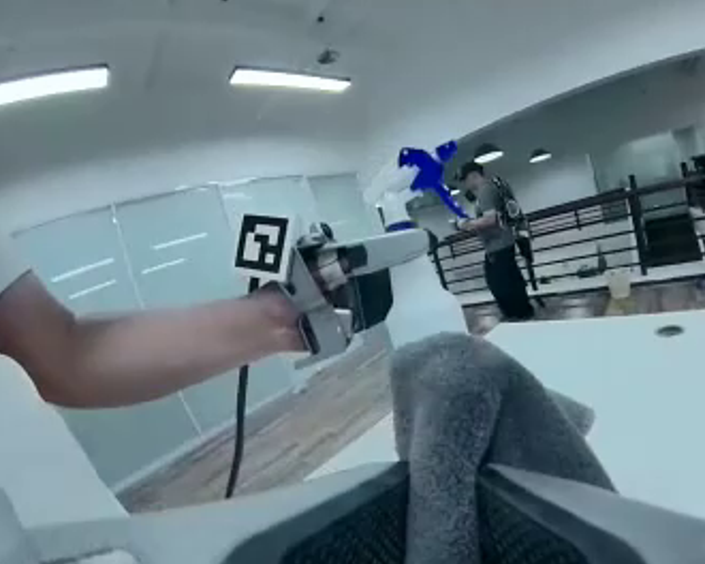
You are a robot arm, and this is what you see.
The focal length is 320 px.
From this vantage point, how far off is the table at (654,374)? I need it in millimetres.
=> Estimated at 369 millimetres.
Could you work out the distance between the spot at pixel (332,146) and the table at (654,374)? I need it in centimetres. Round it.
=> Roughly 448 centimetres in a straight line.
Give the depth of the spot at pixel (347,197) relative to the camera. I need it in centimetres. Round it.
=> 435 centimetres from the camera.
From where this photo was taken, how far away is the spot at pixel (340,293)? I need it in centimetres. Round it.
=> Close to 33 centimetres.
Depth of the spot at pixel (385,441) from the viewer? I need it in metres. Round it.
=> About 0.55 metres from the camera.
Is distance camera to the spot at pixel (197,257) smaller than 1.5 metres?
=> no
